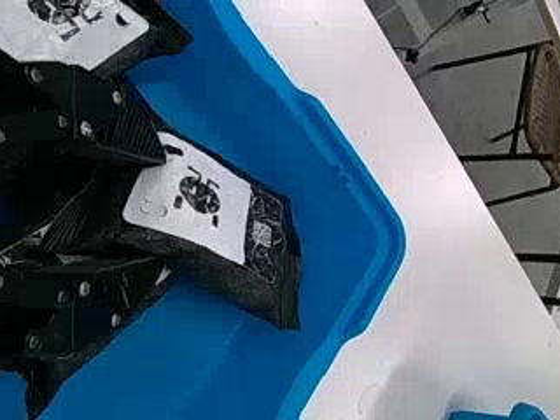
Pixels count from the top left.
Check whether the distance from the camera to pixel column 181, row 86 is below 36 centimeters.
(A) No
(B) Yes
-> B
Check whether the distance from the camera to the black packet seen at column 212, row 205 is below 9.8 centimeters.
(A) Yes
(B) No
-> B
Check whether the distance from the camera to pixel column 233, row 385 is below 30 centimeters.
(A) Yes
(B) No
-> A
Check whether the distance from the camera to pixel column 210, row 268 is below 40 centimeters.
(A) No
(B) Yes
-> B
